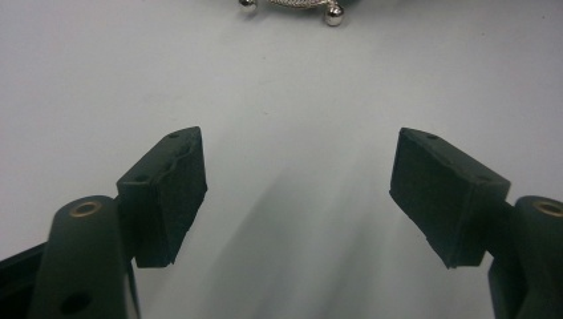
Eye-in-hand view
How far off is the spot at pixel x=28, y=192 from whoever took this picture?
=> 13.6 cm
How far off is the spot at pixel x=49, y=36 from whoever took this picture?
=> 19.8 cm
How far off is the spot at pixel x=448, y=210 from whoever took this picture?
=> 7.7 cm
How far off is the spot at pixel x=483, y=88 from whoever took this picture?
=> 15.1 cm
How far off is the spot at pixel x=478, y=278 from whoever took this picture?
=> 10.5 cm
